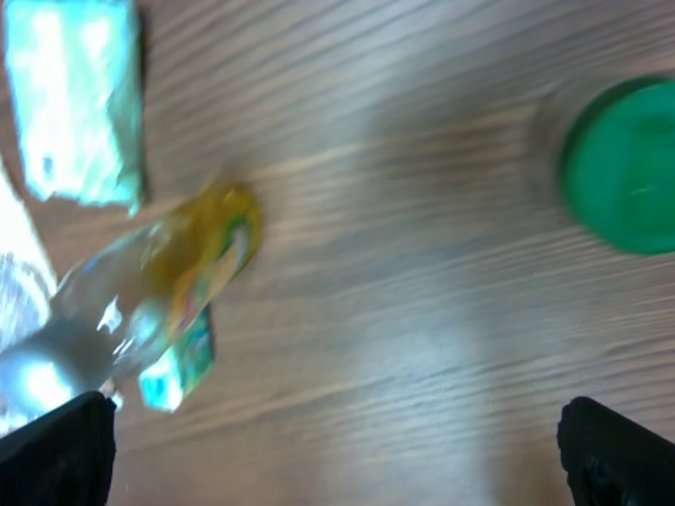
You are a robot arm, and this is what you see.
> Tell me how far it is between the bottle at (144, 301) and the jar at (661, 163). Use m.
0.196 m
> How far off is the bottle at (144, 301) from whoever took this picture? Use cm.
17.6 cm
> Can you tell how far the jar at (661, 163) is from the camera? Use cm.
15.8 cm
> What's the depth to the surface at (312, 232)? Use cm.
29.1 cm
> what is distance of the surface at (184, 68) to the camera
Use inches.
10.5 in
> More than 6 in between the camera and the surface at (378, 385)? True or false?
True
